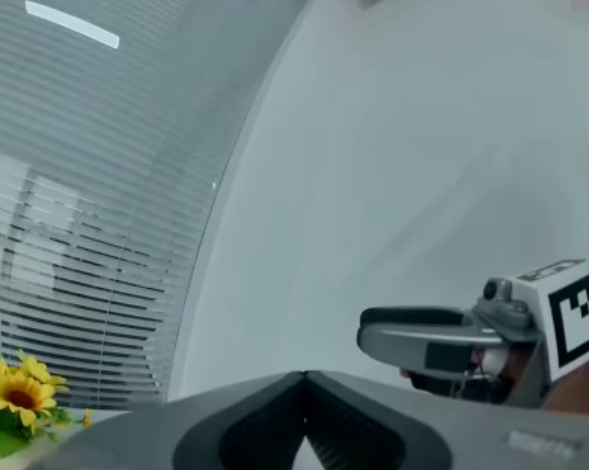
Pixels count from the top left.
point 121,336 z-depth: 0.39 m
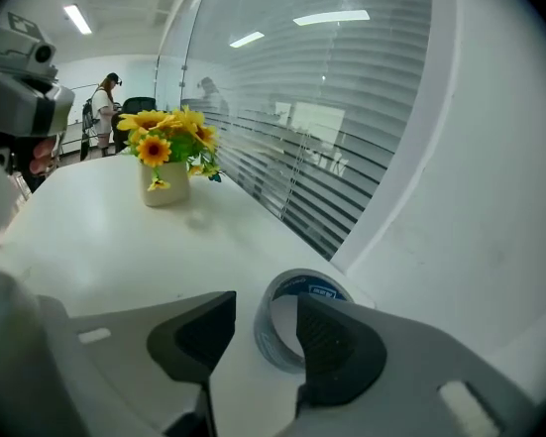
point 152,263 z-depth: 0.15 m
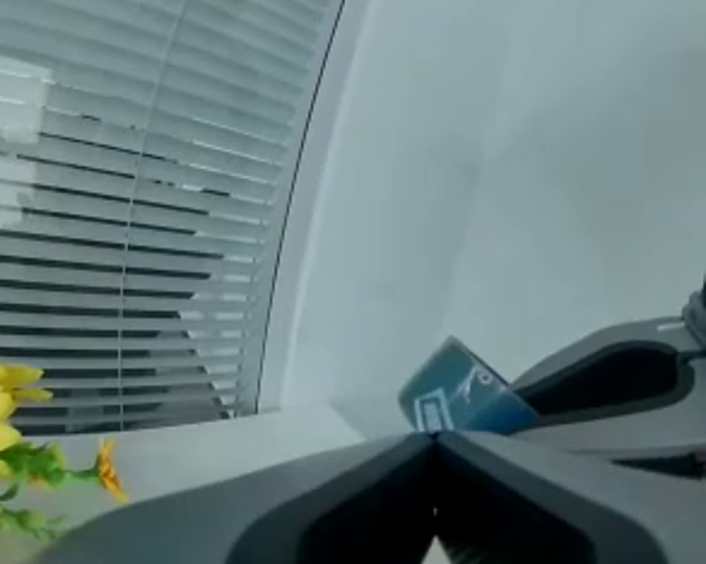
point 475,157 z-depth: 0.51 m
